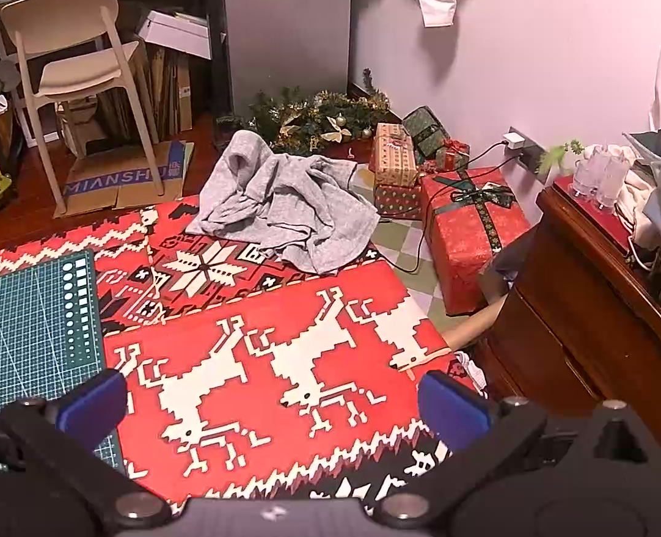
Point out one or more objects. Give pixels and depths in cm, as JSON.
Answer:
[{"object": "crumpled grey garment", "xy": [290, 211], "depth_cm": 61.3}, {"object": "dark wooden cabinet", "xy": [620, 302], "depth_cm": 62.4}, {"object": "wreath", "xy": [321, 113], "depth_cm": 164.9}, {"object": "red patterned blanket", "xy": [266, 363], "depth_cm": 45.3}]

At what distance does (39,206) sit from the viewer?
1.40 meters

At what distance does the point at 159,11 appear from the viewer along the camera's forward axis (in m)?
1.39

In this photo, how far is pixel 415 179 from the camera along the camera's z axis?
4.303ft

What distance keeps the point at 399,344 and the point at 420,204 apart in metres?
0.92

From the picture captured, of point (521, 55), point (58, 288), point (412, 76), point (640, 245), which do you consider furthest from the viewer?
point (412, 76)

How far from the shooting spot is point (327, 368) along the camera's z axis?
454 mm

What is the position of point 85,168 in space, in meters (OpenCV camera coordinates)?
(-0.930, -0.386, 1.527)

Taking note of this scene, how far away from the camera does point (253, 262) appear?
564 millimetres

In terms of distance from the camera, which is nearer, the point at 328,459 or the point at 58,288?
the point at 328,459

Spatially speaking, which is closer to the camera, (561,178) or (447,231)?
(561,178)

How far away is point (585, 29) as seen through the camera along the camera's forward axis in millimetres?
824

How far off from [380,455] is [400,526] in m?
0.36

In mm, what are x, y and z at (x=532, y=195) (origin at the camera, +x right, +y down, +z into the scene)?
(569, -200, 1169)

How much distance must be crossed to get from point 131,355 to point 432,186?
1.00 metres

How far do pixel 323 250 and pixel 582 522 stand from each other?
0.53 metres

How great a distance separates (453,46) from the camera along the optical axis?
4.148ft

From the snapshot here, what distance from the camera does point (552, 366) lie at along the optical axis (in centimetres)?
80.1
